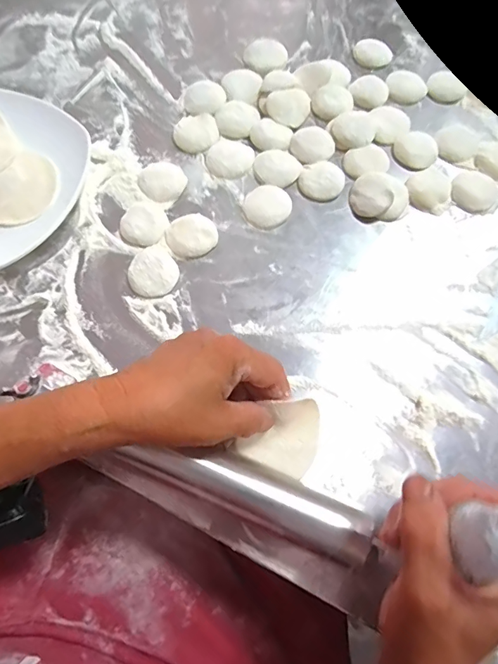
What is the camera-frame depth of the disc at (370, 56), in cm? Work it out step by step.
Opposite edges: (352, 53), (392, 54)
Actual span across the line of sight ≈ 4.2 cm
Span in pixels = √((392 - 352)² + (54 - 53)²) = 40 px
Focal length ≈ 430 px
Depth = focal length · actual span / span in pixels = 430 · 4.2 / 40 = 45.1 cm
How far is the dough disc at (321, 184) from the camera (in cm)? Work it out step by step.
Opposite edges: (297, 181), (345, 181)
Actual span across the line of sight ≈ 4.3 cm
Span in pixels = 345 - 297 = 48 px
Depth = focal length · actual span / span in pixels = 430 · 4.3 / 48 = 38.5 cm
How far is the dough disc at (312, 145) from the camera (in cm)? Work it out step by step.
Opposite edges: (289, 145), (335, 145)
Actual span across the line of sight ≈ 4.2 cm
Span in pixels = 335 - 289 = 46 px
Depth = focal length · actual span / span in pixels = 430 · 4.2 / 46 = 39.3 cm
